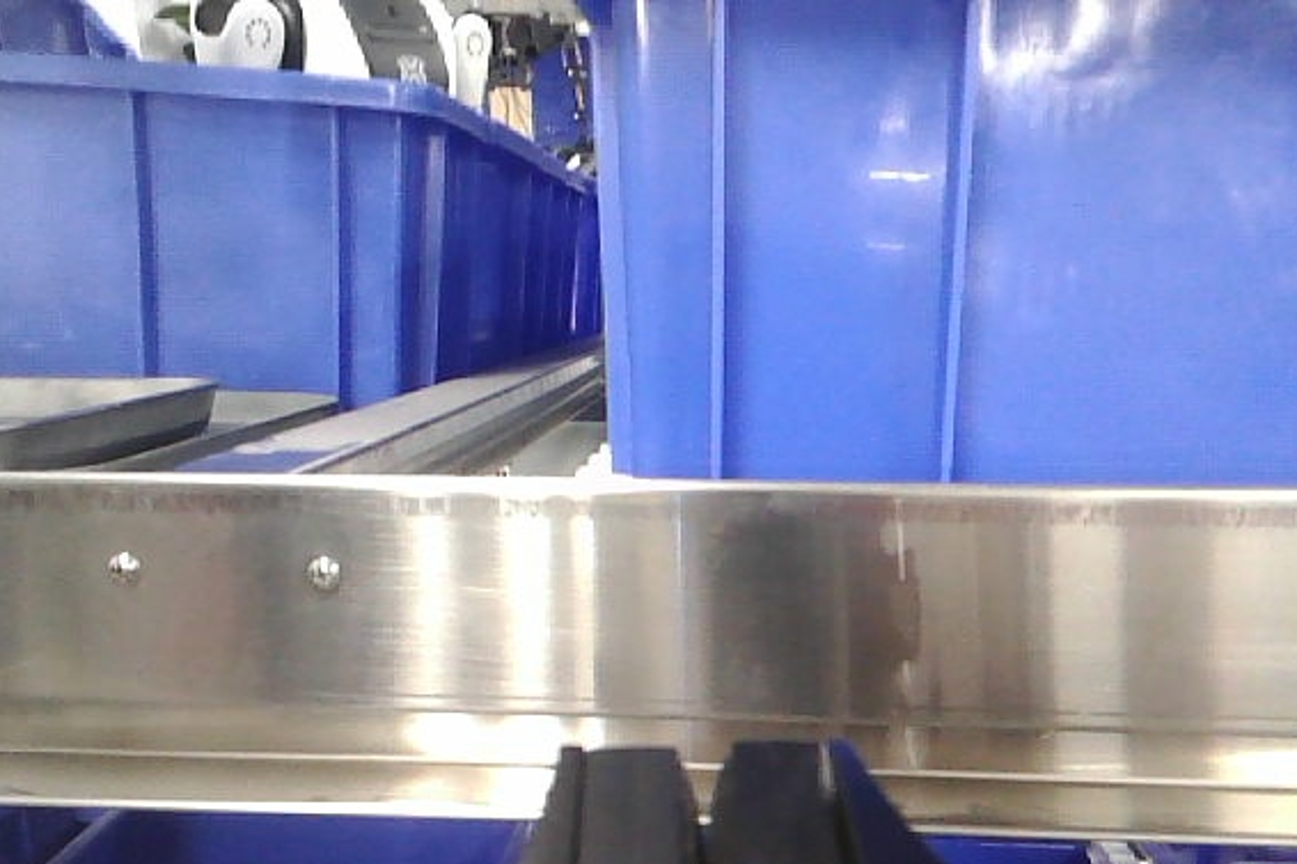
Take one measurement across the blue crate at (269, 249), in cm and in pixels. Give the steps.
Real size ≈ 14.9 cm
Opposite edges: (260, 389), (282, 73)
Size in the image = √((282 − 260)² + (389 − 73)²) = 317 px
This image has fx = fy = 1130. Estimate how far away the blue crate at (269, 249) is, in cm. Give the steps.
Depth = focal length × real size / size in the image = 1130 × 14.9 / 317 = 53.1 cm
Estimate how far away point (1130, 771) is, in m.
0.316
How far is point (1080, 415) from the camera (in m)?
0.314
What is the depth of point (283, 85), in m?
0.523
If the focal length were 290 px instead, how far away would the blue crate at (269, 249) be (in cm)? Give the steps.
Depth = focal length × real size / size in the image = 290 × 14.9 / 317 = 13.6 cm
